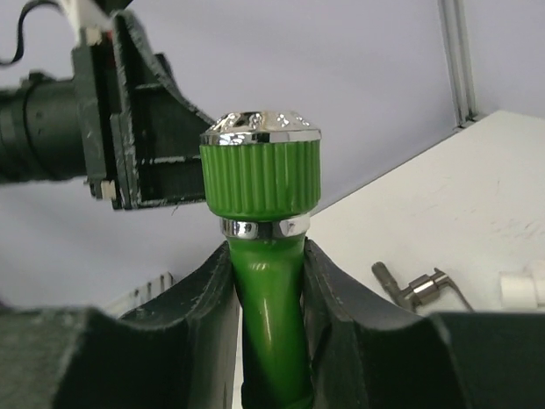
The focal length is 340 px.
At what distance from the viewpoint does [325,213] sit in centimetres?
63.6

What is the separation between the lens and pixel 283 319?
0.103 metres

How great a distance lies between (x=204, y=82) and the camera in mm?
565

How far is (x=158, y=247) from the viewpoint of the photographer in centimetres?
67.1

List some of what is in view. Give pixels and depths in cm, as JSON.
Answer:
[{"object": "green faucet", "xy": [261, 180], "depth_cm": 10.1}]

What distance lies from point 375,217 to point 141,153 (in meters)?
0.466

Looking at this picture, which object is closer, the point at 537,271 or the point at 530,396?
the point at 530,396

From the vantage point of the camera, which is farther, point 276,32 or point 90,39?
point 276,32

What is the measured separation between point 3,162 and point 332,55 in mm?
552

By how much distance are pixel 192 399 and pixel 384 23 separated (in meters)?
0.692

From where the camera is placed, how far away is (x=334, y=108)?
2.146 feet

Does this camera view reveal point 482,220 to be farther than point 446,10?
No

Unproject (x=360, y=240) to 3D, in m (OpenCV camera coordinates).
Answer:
(0.139, 0.056, 0.543)

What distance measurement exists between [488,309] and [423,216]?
0.181 m

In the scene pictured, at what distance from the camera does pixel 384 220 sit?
1.817 feet

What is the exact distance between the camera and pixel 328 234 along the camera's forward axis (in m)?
0.585

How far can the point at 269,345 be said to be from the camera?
0.102 metres

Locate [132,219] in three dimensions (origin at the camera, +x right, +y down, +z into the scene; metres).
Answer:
(-0.258, 0.028, 0.631)
